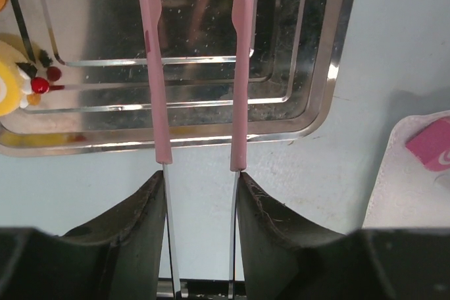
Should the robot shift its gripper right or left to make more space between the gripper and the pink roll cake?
left

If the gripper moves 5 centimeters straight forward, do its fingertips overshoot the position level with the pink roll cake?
no

